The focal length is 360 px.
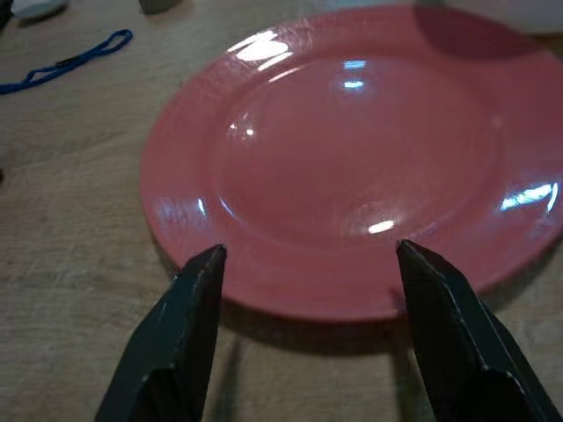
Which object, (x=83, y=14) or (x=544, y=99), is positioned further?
(x=83, y=14)

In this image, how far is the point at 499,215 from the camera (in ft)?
0.452

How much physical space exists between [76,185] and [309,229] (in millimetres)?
166

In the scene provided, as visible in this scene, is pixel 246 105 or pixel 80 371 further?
pixel 246 105

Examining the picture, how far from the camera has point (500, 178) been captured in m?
0.152

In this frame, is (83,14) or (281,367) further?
(83,14)

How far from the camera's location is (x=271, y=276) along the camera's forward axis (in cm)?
14.3

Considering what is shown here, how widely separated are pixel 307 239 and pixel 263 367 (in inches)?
2.17

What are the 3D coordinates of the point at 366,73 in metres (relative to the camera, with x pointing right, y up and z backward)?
(0.049, 0.086, -0.223)

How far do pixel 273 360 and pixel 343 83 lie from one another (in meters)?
0.167

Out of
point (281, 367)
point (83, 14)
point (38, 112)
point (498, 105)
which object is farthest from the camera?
point (83, 14)

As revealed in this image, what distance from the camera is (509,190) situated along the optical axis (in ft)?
0.475

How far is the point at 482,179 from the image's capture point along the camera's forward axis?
156mm

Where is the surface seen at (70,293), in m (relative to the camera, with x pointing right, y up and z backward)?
(-0.112, -0.042, -0.184)

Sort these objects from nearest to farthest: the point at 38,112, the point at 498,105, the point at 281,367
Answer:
the point at 281,367
the point at 498,105
the point at 38,112

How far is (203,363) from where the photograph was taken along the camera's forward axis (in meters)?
0.081

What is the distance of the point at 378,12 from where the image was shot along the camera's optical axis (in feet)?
0.770

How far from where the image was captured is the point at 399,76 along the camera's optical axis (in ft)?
0.704

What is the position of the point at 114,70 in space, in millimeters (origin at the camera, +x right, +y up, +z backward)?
(-153, 125, -315)

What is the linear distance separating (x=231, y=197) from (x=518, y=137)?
0.138m

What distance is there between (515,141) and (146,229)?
18.8cm

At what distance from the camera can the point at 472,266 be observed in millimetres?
124

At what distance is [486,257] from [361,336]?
5.3cm
